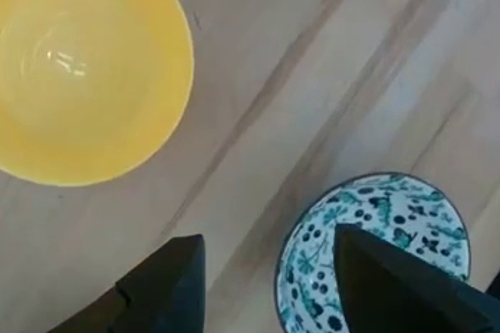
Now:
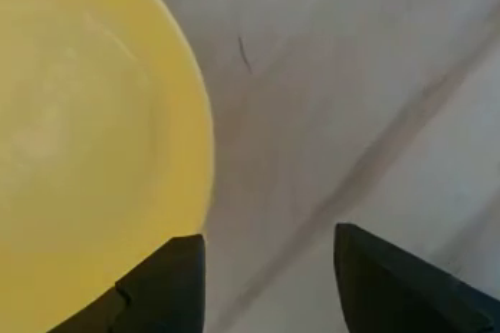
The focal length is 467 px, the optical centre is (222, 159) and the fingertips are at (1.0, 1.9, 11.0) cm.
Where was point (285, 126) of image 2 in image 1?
[221, 63]
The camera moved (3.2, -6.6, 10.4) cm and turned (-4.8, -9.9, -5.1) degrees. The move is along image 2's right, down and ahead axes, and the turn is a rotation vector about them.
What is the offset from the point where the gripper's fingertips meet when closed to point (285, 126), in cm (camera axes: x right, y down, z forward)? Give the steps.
Same point in image 1: (221, 63)
Lens distortion: small
Without the rotation = (221, 63) rotated by (4.8, 9.9, 5.1) degrees = (314, 23)
Parallax in y = 23 - 126 = -103 px
Pixels from centre = 23 - 159 = -136 px
Depth = (focal length * move down - pixels from centre * move ahead) / parallax = (467 * (-6.6) - (-136) * 10.4) / (-103) = (-3082.2 - (-1414.4)) / (-103) = -1667.8 / (-103) = 16.2 cm
Right of the camera = (x - centre x) * depth / focal length = (285 - 222) * 16.2 / 467 = 2.2 cm
Down from the camera = (y - centre y) * depth / focal length = (126 - 159) * 16.2 / 467 = -1.1 cm
From the fingertips = (right, down, depth) - fingertips = (2.2, -1.1, 16.2) - (1.0, 1.9, 11.0) = (1.2, -3.0, 5.2) cm
Between the fingers? no
